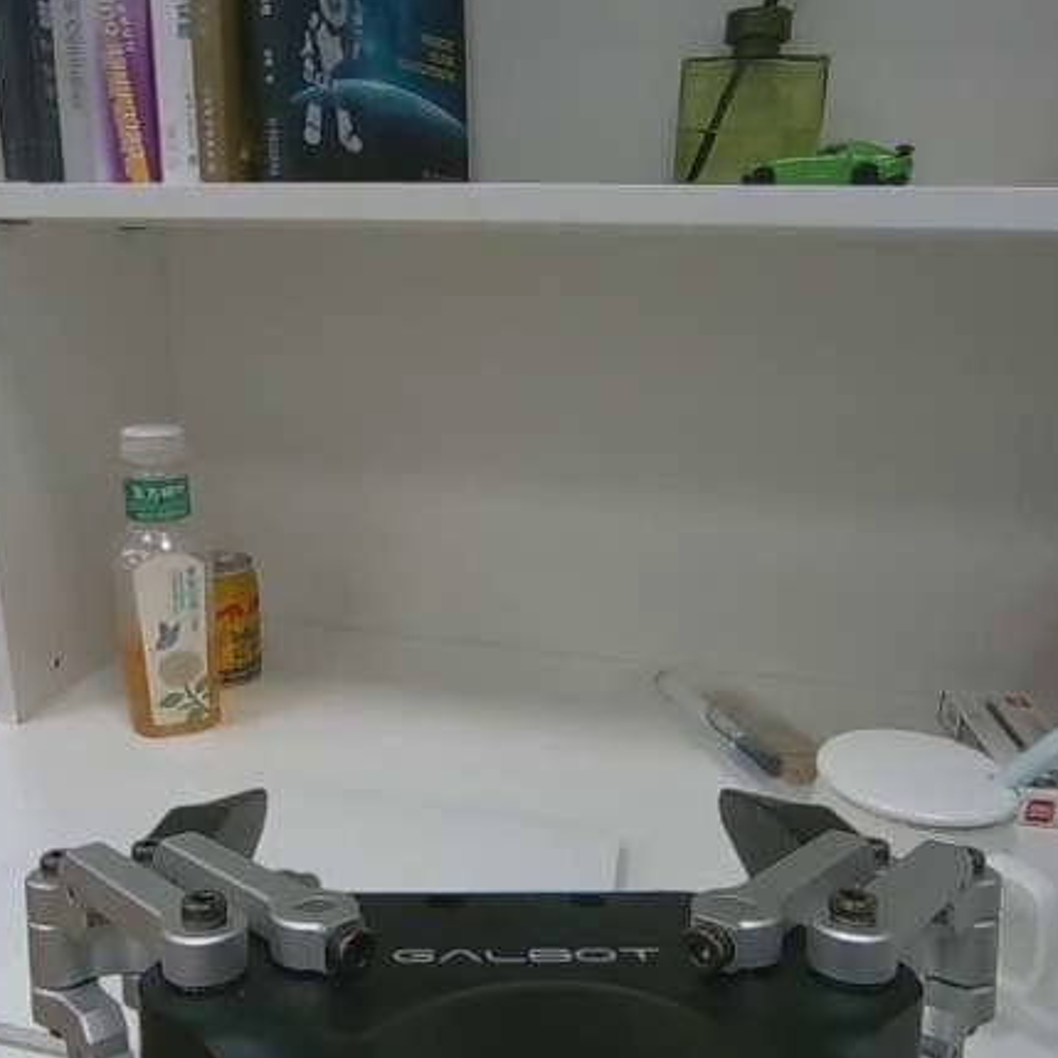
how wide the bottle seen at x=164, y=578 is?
It measures about 5.6 cm.

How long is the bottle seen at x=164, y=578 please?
Approximately 20.3 cm.

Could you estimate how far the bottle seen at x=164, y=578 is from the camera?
I'd estimate 61.1 cm.

